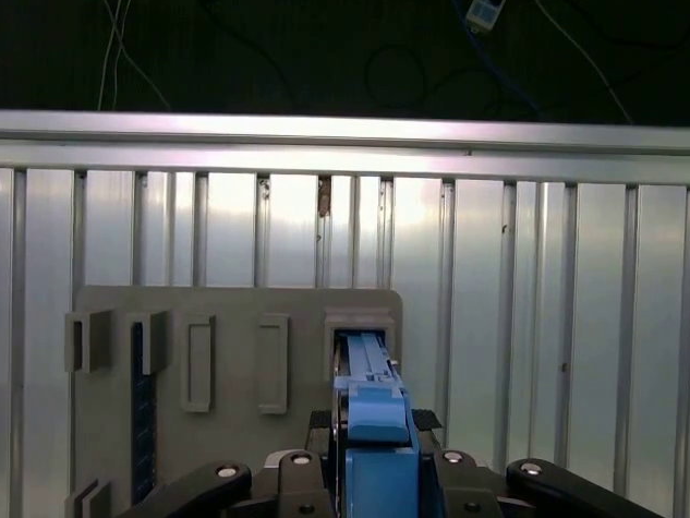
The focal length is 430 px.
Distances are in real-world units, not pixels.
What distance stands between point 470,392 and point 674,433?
13.5cm

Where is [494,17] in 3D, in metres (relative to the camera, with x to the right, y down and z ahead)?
(0.367, -0.593, 1.063)

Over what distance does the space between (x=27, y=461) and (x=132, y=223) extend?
0.563 ft

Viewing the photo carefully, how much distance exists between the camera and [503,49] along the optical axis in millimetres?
1090

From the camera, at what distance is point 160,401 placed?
27.0 cm

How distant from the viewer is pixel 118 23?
3.628 feet

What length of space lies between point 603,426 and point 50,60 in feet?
4.574

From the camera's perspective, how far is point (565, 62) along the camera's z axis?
1090mm

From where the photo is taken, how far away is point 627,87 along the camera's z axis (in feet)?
3.584

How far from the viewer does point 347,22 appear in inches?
42.92

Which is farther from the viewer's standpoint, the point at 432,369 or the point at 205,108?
the point at 205,108

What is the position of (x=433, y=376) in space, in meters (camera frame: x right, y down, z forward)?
(0.057, 0.076, 0.279)

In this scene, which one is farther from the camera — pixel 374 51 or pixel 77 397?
pixel 374 51

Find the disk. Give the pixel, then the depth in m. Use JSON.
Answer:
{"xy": [366, 368], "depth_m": 0.167}

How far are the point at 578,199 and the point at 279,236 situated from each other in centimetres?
19.3

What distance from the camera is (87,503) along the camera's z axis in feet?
0.814

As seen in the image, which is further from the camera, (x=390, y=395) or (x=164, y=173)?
(x=164, y=173)

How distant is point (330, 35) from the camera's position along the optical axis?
109.1 cm
